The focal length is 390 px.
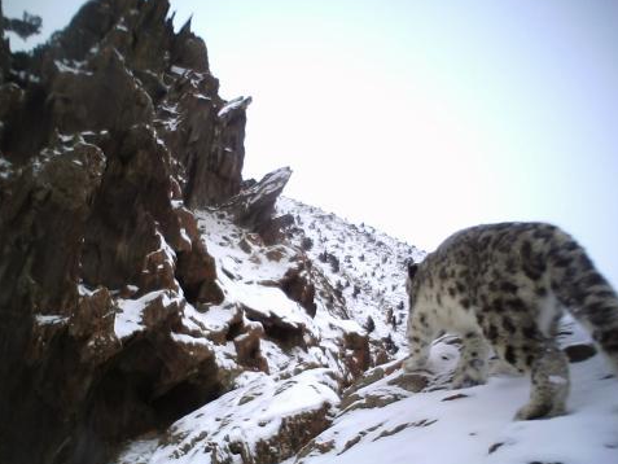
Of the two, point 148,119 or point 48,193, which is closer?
point 48,193

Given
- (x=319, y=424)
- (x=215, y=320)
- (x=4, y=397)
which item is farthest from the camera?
(x=215, y=320)

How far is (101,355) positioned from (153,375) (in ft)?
9.99

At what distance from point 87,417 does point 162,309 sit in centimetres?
491

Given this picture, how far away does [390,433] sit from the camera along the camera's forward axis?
5.02m

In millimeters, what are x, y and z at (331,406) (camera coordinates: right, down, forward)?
(520, 4226, 9058)

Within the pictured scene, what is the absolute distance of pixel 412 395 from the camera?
6520mm

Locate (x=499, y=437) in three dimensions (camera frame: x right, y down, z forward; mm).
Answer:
(1669, 1811, 3312)

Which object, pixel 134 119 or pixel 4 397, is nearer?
pixel 4 397

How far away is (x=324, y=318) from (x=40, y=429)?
21798 millimetres

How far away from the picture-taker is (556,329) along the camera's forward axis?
416cm

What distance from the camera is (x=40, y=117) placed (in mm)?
17822

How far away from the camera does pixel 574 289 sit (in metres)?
3.46

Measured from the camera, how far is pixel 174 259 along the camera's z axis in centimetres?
1929

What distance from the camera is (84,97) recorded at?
62.2 feet

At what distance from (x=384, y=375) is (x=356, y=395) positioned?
123cm

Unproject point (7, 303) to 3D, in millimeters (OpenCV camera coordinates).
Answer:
(-10794, 2591, 13389)

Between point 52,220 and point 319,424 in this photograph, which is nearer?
point 319,424

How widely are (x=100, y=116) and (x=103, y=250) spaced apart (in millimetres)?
7012

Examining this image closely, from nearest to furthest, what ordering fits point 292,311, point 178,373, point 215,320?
point 178,373 → point 215,320 → point 292,311

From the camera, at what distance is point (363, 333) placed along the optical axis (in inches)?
1247

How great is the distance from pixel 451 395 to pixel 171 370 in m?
13.7

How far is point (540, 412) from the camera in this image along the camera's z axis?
135 inches
